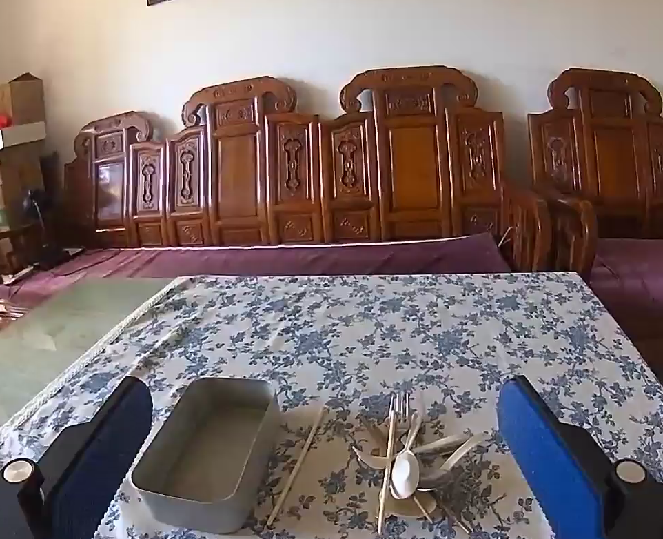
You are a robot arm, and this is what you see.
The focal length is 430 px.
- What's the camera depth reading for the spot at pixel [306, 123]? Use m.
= 1.58
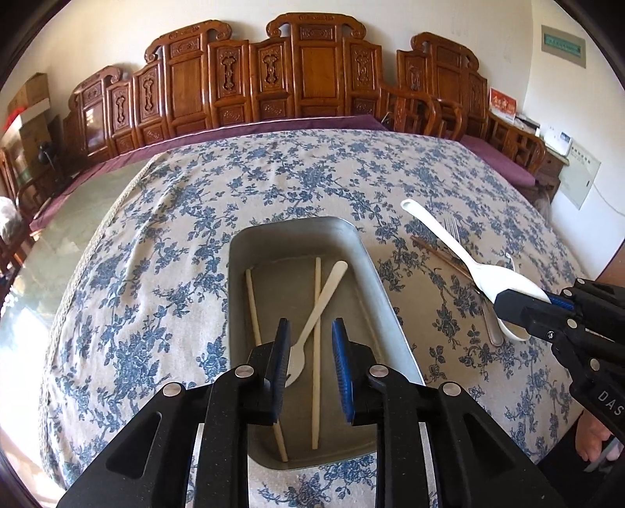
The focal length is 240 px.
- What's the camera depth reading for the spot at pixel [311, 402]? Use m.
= 0.17
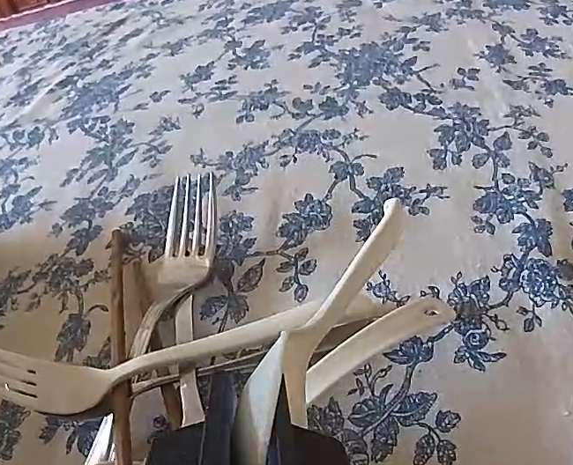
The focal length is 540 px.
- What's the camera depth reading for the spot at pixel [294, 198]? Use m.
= 0.28
